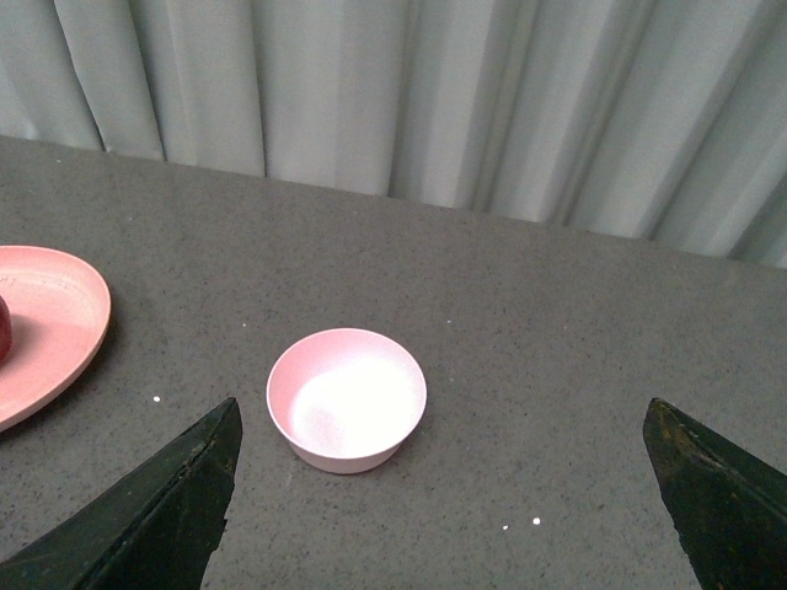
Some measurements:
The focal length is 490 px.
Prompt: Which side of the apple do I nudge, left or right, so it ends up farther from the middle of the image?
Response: right

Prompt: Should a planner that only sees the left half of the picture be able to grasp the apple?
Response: yes

